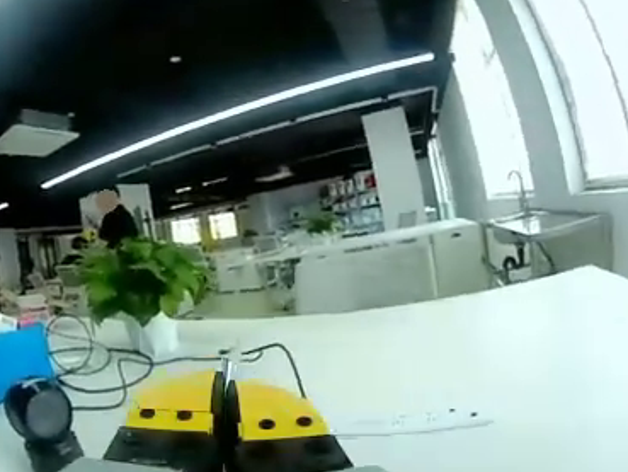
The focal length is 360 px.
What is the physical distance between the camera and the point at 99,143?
3975 millimetres

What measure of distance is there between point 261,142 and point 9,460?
5.18 metres

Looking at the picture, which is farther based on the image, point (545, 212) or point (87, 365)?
point (545, 212)

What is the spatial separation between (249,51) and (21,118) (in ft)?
7.96

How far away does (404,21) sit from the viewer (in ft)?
9.72

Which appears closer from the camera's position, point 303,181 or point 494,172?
point 494,172

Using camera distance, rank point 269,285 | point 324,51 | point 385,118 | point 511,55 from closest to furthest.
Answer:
point 511,55, point 324,51, point 269,285, point 385,118

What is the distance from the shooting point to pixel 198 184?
5.35 m

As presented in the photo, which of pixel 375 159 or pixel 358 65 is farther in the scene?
pixel 375 159

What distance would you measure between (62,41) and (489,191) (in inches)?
171.15

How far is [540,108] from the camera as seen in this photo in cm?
175.0

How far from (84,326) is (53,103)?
9.347 ft

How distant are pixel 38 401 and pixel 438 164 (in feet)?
20.14

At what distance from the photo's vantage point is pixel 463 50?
3169 millimetres

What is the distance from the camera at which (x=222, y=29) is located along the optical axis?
8.395ft

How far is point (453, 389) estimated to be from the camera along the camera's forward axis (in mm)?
478

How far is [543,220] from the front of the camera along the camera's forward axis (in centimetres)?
161.2

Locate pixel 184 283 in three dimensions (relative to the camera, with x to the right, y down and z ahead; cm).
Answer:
(-30.5, 11.9, 82.3)

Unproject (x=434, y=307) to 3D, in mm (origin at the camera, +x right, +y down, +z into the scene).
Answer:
(321, 188, 902)

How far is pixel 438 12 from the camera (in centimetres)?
286.9

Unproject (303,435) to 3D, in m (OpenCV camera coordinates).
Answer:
(0.000, 0.046, 0.075)

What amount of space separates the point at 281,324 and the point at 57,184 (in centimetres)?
529.6

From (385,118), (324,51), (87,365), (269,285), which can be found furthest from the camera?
(385,118)
